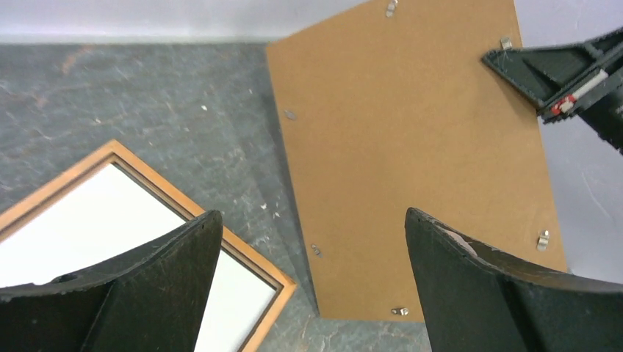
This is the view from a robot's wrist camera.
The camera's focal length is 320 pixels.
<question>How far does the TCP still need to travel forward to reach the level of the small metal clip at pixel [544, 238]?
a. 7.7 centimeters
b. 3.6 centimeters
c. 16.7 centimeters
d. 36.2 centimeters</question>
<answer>a</answer>
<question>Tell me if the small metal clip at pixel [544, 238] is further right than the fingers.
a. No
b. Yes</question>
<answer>b</answer>
